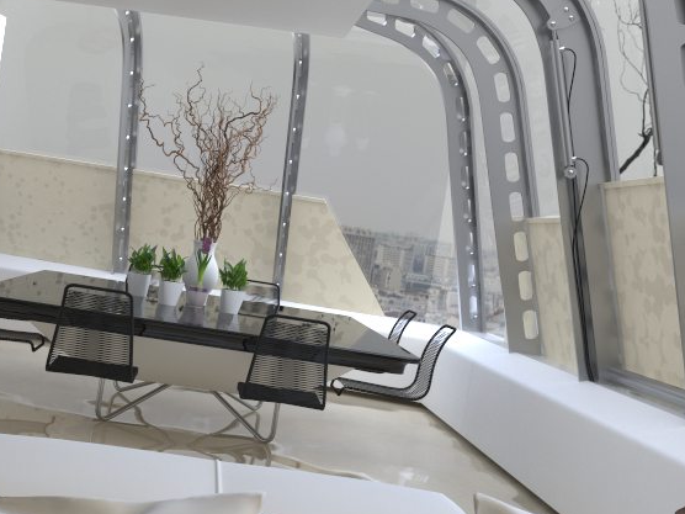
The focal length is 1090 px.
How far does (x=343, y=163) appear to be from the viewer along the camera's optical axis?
10003 millimetres

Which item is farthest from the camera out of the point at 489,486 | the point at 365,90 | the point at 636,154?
the point at 365,90

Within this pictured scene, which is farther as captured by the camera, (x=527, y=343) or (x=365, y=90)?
(x=365, y=90)

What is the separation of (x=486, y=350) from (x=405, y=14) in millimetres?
2626

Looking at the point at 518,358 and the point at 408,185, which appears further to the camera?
the point at 408,185

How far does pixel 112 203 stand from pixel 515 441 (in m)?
5.08

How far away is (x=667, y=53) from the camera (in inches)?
200

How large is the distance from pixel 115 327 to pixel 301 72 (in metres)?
4.49

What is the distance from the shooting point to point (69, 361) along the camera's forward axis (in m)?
5.45

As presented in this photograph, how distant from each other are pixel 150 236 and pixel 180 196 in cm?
51

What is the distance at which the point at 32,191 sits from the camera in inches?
412

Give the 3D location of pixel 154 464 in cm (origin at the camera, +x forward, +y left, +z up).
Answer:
(192, 33, -37)

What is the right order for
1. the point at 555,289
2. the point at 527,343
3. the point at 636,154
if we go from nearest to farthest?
the point at 636,154 → the point at 555,289 → the point at 527,343

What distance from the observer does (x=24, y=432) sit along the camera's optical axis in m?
6.05

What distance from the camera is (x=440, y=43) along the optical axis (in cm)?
927

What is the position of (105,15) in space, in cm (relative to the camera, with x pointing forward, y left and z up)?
(985, 213, 217)

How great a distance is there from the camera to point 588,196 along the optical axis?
656 cm

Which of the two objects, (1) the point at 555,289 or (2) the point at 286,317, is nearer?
(2) the point at 286,317

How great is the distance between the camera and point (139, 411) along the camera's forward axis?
731cm

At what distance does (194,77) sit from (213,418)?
148 inches

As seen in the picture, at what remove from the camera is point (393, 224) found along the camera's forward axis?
33.1 feet

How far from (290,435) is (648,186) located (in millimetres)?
2898

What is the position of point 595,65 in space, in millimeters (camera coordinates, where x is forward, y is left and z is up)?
(6541, -1500, 1131)
